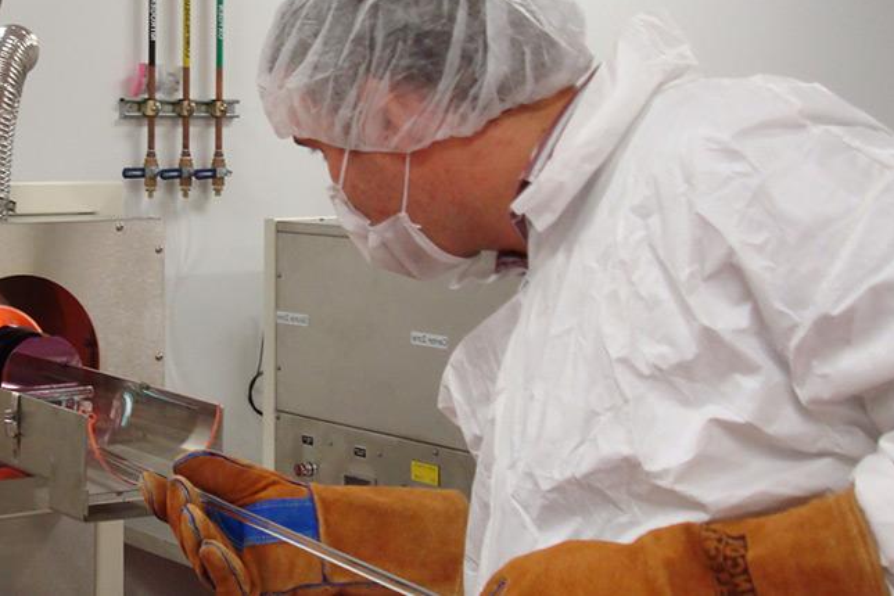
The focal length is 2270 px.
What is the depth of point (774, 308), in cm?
165.2
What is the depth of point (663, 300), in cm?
170.4
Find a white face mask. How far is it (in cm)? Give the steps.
Position in the image: (404, 239)
Edge pixels: (327, 194), (488, 279)
Apparent span = √((488 - 327)² + (279 - 194)²) = 182 px
True span ≈ 15.9 cm
Distance from the camera = focal length · true span / apparent span = 2270 · 15.9 / 182 = 198.3 cm
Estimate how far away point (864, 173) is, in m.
1.654
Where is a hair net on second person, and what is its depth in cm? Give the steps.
Position in the image: (416, 38)
Edge pixels: (261, 68), (577, 7)
Apparent span = √((577 - 261)² + (68 - 7)²) = 322 px
True span ≈ 26.8 cm
Distance from the camera = focal length · true span / apparent span = 2270 · 26.8 / 322 = 188.9 cm
